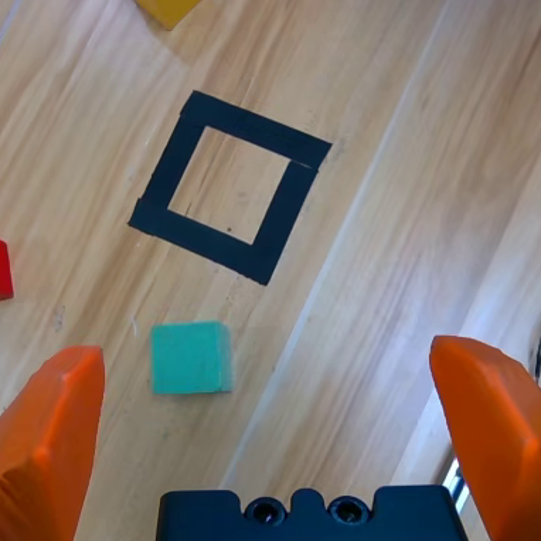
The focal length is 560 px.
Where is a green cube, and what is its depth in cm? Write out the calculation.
Location: (190, 353)
Edges: (189, 324), (192, 393)
Size in the image = sqrt((192 - 189)**2 + (393 - 324)**2) = 69 px
Physical size ~ 3.9 cm
Depth = focal length * physical size / size in the image = 560 * 3.9 / 69 = 31.7 cm
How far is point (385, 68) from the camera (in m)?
0.36
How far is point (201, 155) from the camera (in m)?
0.37
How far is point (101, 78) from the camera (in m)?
0.39
